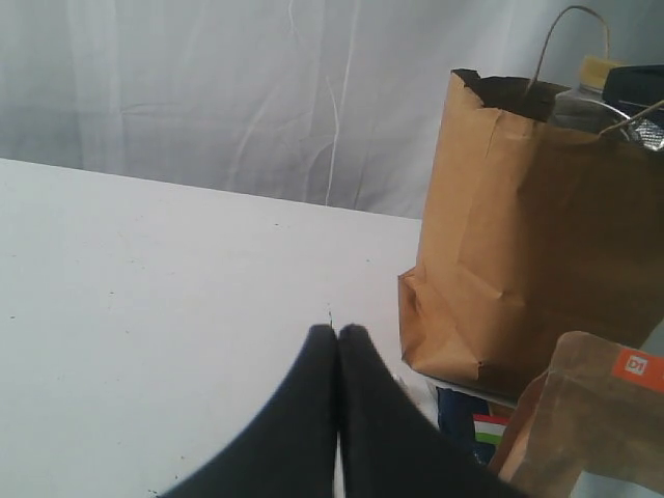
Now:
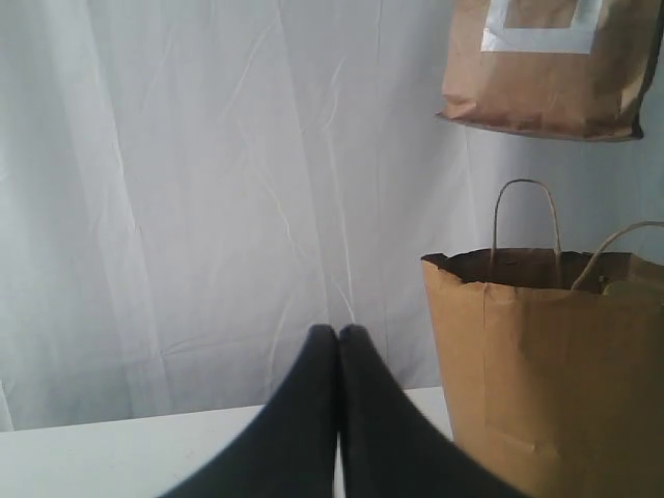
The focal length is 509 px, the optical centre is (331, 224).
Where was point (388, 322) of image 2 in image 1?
[373, 142]
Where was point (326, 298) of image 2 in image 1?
[314, 99]
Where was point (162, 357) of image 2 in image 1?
[122, 115]
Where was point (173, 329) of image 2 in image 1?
[138, 87]
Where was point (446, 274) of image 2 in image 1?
[470, 94]
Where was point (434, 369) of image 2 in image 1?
[404, 202]
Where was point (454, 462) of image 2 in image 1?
on the gripper
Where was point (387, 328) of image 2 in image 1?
[370, 149]
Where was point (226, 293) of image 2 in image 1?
[205, 62]
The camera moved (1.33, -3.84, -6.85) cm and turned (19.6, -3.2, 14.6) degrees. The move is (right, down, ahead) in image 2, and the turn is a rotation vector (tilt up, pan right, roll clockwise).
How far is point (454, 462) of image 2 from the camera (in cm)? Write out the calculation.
Same point in image 1: it moves with the camera, so can't triangulate
Estimated depth ≈ 6.7 cm
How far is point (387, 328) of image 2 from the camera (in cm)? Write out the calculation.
Same point in image 1: (370, 149)
Lens distortion: small
Without the rotation = (370, 149) rotated by (-19.6, 3.2, -14.6) degrees = (401, 312)
Disparity in y = 312 - 328 = -16 px
Pixels from centre = 312 - 224 = 88 px
Depth = (focal length * move down - pixels from centre * move ahead) / disparity = (509 * (-3.84) - 88 * (-6.85)) / (-16) = (-1954.56 - (-602.8)) / (-16) = -1351.76 / (-16) = 84.5 cm
